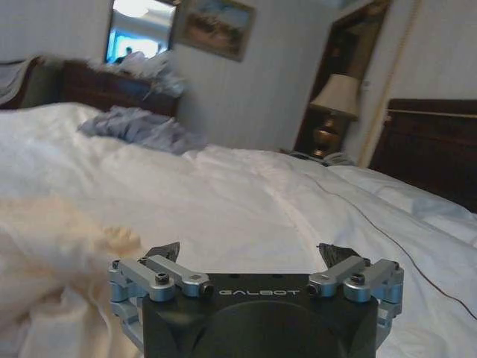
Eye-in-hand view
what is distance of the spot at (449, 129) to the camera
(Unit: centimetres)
Approximately 159 cm.
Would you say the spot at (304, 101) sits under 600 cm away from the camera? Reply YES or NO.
YES.
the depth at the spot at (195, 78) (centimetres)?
Approximately 356 cm.
